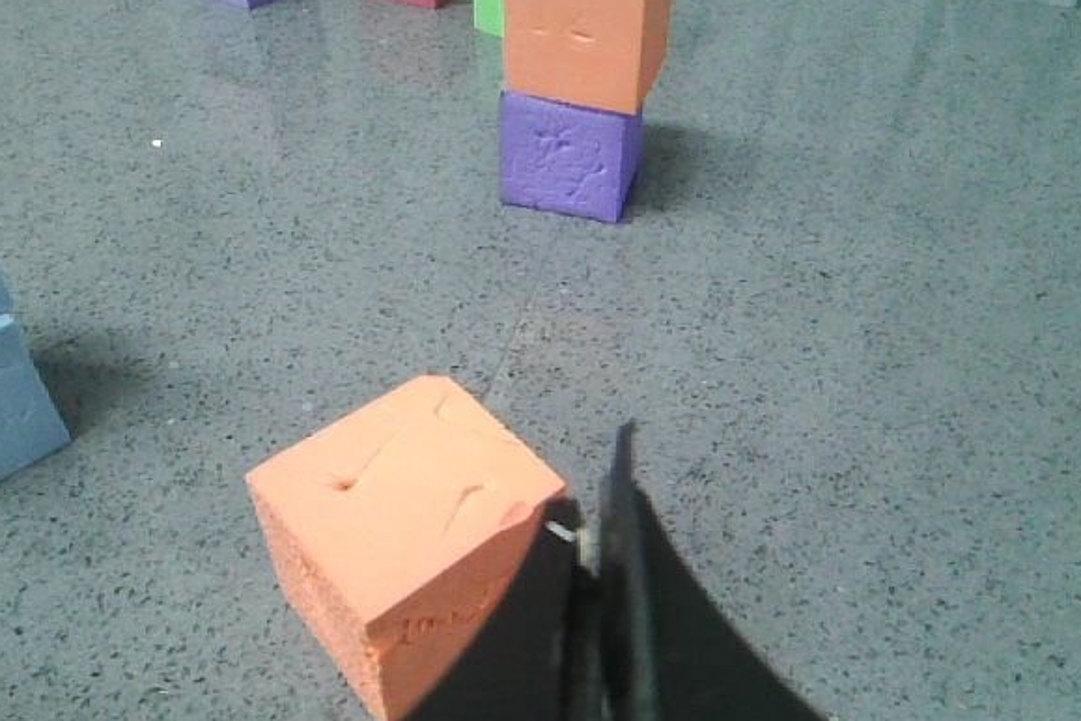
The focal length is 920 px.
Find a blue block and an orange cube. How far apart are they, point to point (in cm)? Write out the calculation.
Blue block: at (28, 430), depth ≈ 31.4 cm
Orange cube: at (402, 514), depth ≈ 23.7 cm
Offset in the image plane ≈ 14.1 cm
Depth offset = 31.4 - 23.7 = 7.7 cm
Straight-line distance = √(offset in the image plane² + depth offset²) = √(14.1² + 7.7²) = 16.1 cm
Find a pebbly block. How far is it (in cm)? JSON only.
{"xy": [568, 157], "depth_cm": 42.1}
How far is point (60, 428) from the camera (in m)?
0.323
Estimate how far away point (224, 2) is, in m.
0.606
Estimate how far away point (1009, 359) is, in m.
0.379
